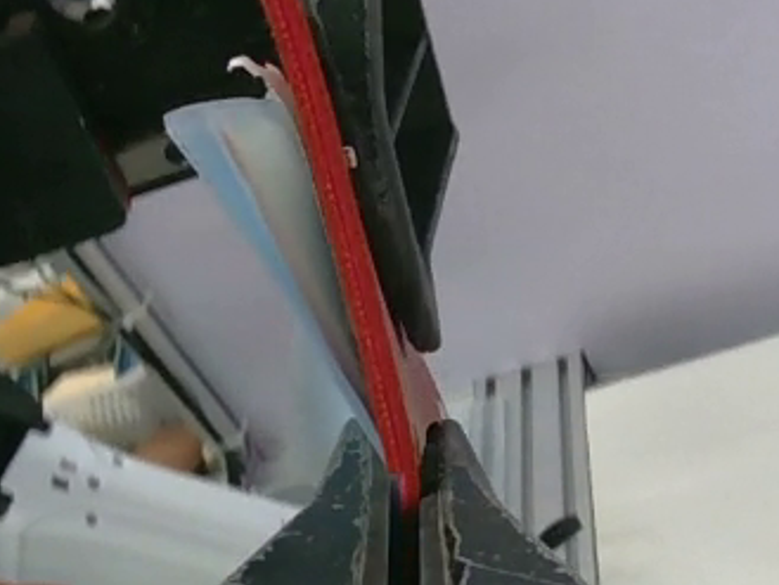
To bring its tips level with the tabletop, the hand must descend 40.6 centimetres.
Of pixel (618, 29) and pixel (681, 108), pixel (618, 29) is higher.
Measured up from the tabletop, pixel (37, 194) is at 43.2 centimetres.
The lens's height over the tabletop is 49.9 centimetres.
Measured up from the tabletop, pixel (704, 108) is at 16.2 centimetres.
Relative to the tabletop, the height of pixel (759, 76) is 17.0 centimetres.
